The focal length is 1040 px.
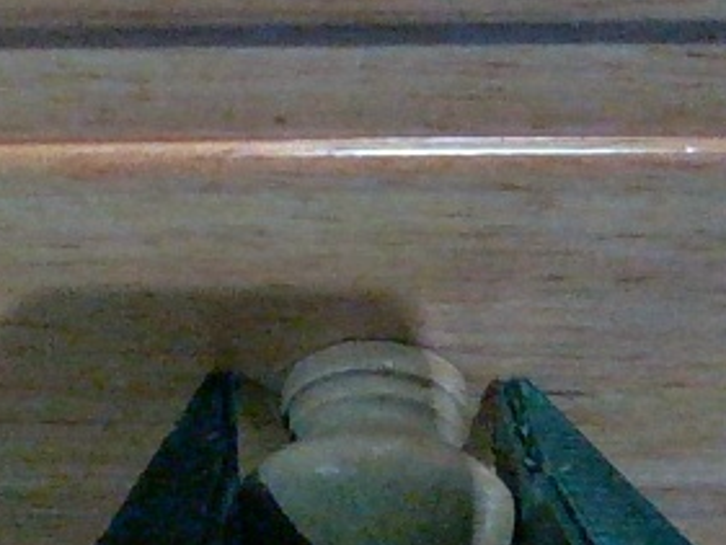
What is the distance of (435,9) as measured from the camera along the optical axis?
7.0cm

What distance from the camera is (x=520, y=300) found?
0.093 meters

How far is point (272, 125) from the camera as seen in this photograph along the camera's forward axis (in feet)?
0.252

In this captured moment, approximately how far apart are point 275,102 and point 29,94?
0.018 metres

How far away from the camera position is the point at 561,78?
0.076m

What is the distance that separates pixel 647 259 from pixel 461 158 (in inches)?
0.82

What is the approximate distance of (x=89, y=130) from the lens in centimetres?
7.6

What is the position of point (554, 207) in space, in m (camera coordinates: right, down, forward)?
(0.015, -0.005, 0.085)

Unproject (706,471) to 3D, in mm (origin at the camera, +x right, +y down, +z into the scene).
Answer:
(37, 21, 117)

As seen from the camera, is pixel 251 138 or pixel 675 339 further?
pixel 675 339

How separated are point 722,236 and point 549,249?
0.047ft

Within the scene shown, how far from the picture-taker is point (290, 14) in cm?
7.0

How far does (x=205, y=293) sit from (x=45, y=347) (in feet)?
0.057

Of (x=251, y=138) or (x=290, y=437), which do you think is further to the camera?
(x=290, y=437)

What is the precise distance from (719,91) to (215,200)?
0.039m

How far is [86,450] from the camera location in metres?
0.108

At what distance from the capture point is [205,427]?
8.2 centimetres

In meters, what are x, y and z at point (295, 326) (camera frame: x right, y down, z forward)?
(-0.006, 0.005, 0.094)

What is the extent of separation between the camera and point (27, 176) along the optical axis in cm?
7.8

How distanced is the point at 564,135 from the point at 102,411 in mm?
53
